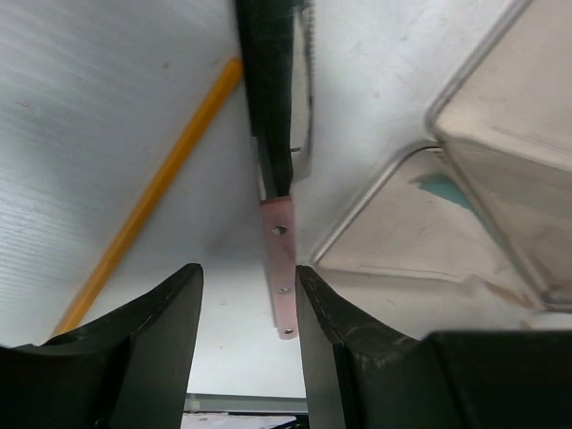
How far left/right must the TCP travel to sit in line with the orange stick?
Left by 2 mm
Tell me how much farther the gripper must advance to line up with the orange stick.
8 mm
